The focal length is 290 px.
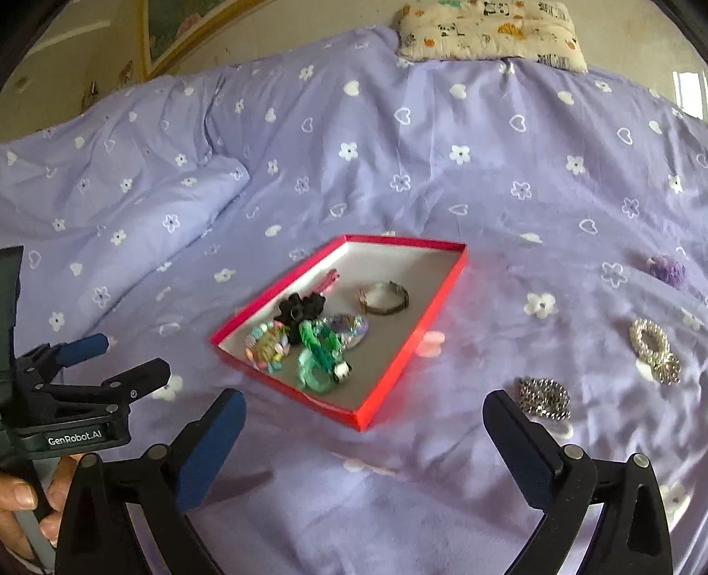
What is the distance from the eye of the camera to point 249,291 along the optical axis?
41.4 centimetres

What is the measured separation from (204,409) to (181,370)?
0.265 ft

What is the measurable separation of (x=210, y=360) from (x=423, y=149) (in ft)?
1.715

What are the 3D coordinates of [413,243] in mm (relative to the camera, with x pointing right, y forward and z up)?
(88, 417, 66)

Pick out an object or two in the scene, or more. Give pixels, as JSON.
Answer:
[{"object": "pillow", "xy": [487, 31]}]

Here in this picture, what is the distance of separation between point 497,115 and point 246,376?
0.630m

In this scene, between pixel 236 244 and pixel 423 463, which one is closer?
pixel 423 463

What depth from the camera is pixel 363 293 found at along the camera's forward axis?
1.086ft

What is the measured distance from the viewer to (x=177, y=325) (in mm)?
371

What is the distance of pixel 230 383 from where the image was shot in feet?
0.884

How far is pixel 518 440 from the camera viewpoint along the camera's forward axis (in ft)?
0.228

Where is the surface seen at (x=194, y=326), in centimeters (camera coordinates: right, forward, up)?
(-22.9, 36.1, -5.1)

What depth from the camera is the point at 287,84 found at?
1.895ft

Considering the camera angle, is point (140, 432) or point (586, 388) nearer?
point (586, 388)

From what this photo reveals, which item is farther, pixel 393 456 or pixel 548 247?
pixel 548 247

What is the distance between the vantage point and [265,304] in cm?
36.3

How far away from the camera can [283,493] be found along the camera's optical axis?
4.96 inches

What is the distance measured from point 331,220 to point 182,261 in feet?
1.158
